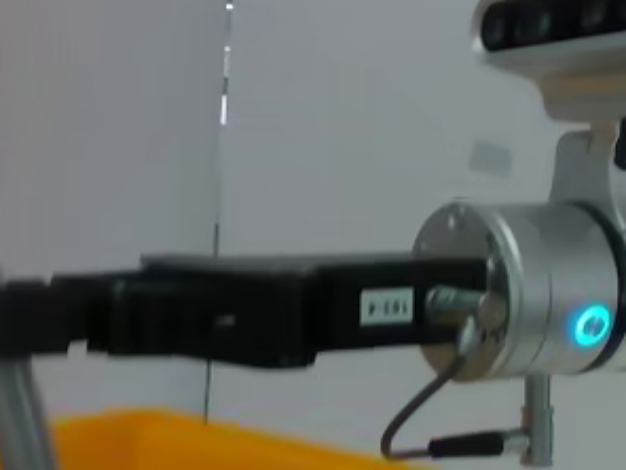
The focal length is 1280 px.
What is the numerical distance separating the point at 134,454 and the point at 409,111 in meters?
0.385

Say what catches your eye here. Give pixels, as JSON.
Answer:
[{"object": "glue", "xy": [22, 452]}]

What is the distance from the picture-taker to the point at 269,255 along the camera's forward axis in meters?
0.940

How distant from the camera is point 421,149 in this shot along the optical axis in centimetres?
90.1

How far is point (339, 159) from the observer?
0.923 metres

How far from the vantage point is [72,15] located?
0.778 m

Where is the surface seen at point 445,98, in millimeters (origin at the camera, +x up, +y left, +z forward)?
(95, -92, 896)

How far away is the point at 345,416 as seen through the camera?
920 mm

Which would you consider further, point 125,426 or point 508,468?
point 508,468

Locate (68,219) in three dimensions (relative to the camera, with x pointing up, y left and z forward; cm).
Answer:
(0.9, 14.7, 78.4)

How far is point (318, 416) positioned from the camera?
3.045 feet

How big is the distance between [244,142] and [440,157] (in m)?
0.149

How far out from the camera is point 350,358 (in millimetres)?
920

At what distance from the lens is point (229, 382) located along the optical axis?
95.2 centimetres

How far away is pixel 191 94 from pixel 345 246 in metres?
0.152

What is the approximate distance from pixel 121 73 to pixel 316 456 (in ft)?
1.200
